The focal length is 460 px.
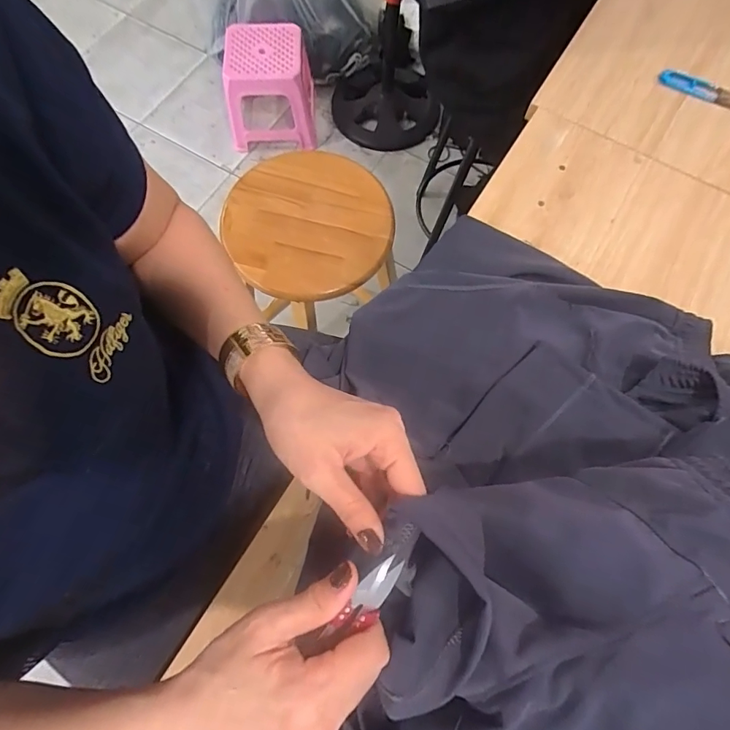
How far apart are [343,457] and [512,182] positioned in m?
0.472

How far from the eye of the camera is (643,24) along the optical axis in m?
0.673

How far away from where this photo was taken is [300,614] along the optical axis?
245mm

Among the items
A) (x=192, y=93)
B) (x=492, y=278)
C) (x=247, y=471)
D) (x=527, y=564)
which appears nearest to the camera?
(x=527, y=564)

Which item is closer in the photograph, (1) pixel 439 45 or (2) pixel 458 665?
(2) pixel 458 665

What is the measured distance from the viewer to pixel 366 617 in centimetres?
25.3

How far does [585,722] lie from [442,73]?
96.3 centimetres

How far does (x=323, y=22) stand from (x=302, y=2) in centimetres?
13.2

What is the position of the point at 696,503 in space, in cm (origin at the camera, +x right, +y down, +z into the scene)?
(21.9, 9.1, 30.3)

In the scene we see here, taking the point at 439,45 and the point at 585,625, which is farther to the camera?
the point at 439,45

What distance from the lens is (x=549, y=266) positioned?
53.5 centimetres

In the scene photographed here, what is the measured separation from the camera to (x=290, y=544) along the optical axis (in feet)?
1.493

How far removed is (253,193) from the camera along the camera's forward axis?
0.765 meters

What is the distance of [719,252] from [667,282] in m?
0.080

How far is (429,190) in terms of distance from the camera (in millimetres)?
1545

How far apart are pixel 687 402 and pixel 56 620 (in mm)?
565

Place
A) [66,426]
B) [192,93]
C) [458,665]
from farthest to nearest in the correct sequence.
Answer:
1. [192,93]
2. [458,665]
3. [66,426]

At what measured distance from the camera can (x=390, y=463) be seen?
0.259 m

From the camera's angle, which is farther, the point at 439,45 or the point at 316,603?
the point at 439,45

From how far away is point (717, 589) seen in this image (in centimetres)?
26.6

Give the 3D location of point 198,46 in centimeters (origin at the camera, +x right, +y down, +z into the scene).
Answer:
(-58.0, -111.4, 160.5)

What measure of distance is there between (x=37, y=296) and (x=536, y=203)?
0.551 meters

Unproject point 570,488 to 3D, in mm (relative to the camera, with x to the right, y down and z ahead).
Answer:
(159, 95, 355)
